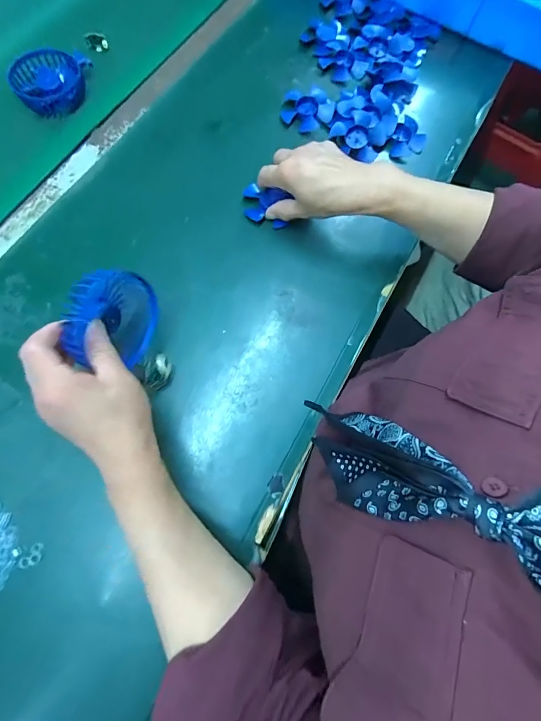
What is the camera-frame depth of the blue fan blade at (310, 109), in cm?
51.0
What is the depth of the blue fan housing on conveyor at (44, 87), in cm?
49.0
